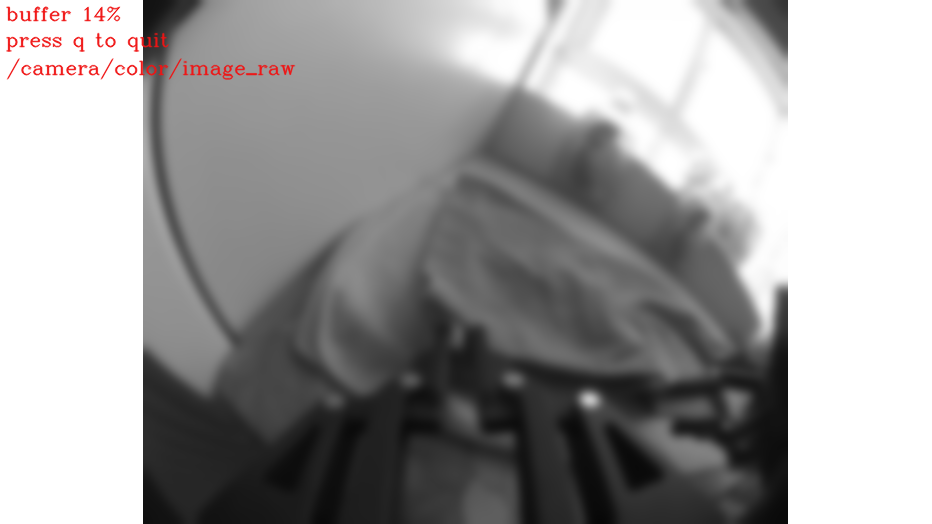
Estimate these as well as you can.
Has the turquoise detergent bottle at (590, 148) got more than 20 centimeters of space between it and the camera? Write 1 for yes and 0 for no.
1
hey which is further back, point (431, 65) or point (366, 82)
point (431, 65)
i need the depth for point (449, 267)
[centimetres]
17.7 centimeters
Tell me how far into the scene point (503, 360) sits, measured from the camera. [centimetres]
9.0 centimeters
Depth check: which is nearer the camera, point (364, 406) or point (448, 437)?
point (364, 406)
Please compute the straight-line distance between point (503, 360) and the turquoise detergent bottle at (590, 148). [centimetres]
48.6 centimeters
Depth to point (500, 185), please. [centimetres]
38.0 centimeters
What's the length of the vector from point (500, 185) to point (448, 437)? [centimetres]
35.7 centimeters
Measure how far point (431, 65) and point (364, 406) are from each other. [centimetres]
21.3 centimeters
